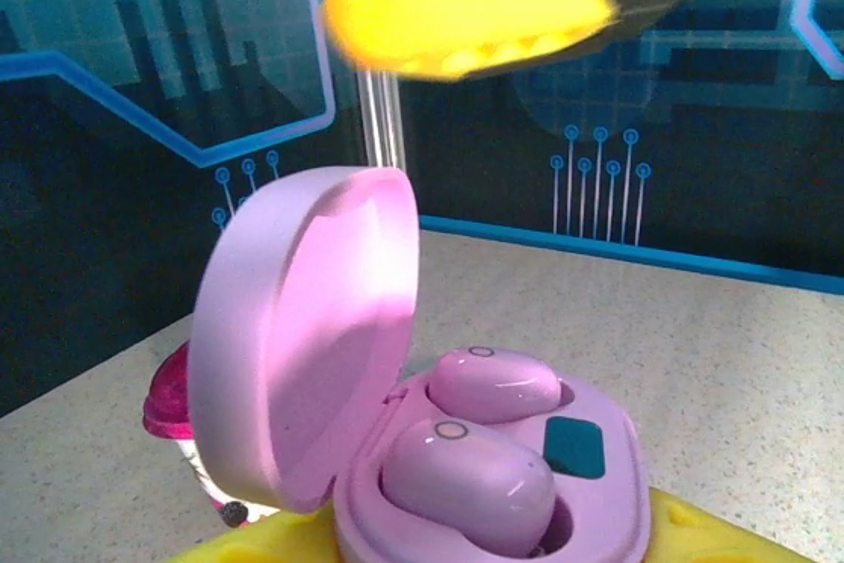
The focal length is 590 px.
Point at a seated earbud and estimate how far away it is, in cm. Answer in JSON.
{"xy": [462, 475], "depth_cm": 6.5}
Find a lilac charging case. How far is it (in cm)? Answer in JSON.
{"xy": [307, 297], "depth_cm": 8.0}
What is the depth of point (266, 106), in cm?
66.6
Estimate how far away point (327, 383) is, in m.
0.085
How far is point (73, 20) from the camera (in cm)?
47.8
